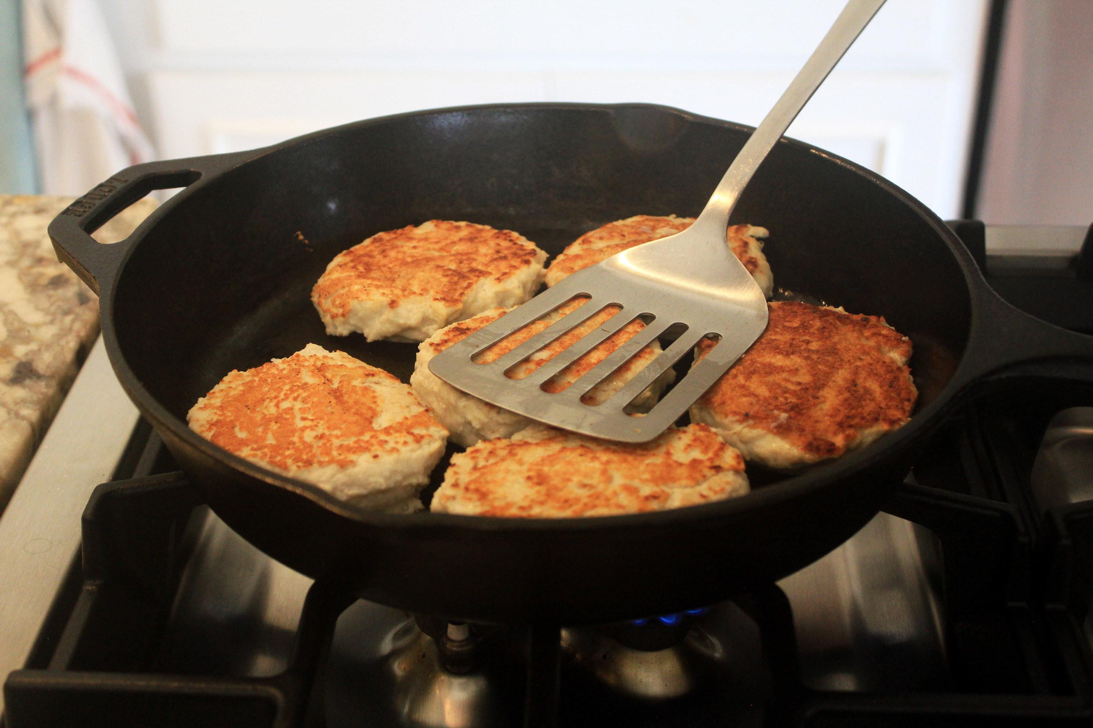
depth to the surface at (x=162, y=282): 45.3 centimetres
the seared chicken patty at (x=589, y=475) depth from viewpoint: 37.3 centimetres
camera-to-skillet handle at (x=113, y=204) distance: 44.3 centimetres
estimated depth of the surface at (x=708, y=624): 40.2 centimetres
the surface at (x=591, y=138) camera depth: 54.4 centimetres
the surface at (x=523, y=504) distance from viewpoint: 36.4 centimetres
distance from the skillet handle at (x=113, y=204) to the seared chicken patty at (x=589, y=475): 20.9 centimetres
